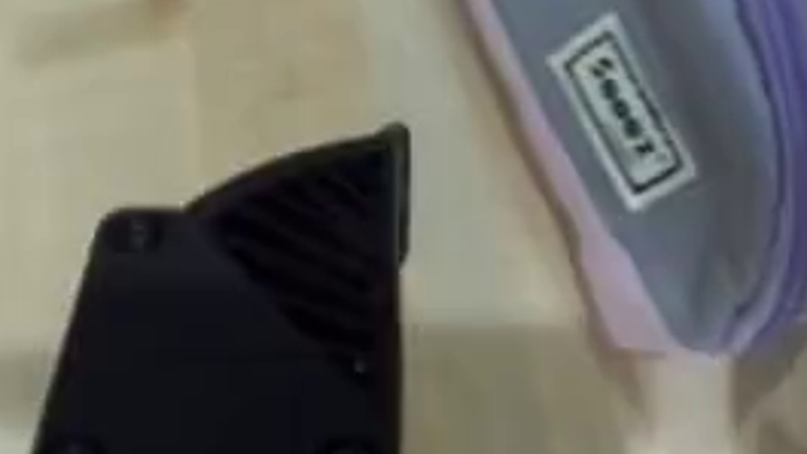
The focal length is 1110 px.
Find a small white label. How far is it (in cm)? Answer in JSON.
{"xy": [637, 141], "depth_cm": 24.7}
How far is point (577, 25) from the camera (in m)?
0.256
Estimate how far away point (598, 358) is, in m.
0.284
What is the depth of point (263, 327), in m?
0.146
